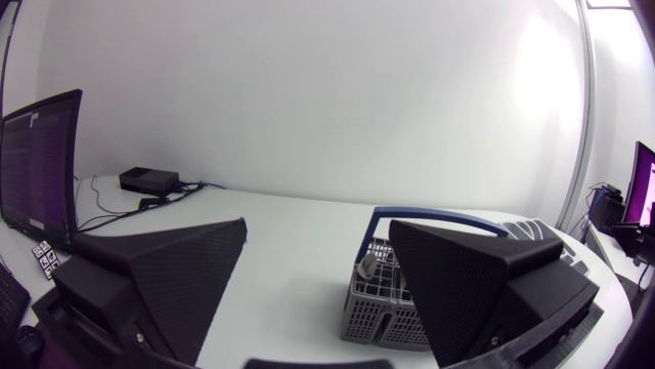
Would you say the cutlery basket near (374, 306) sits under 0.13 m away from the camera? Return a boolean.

False

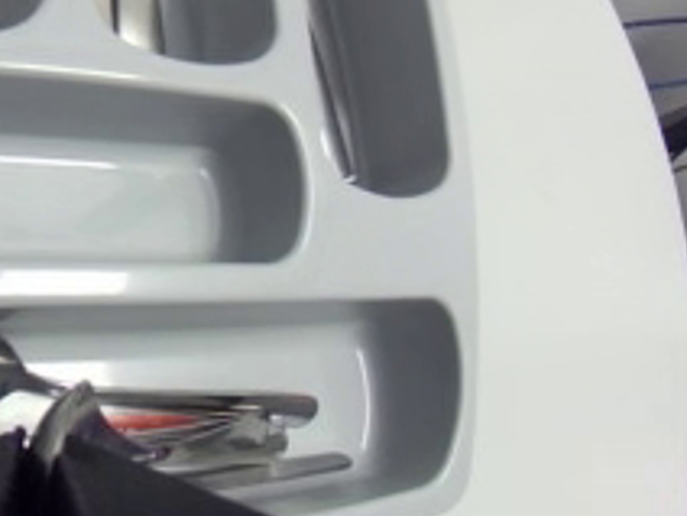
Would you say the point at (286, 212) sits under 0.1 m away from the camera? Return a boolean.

False

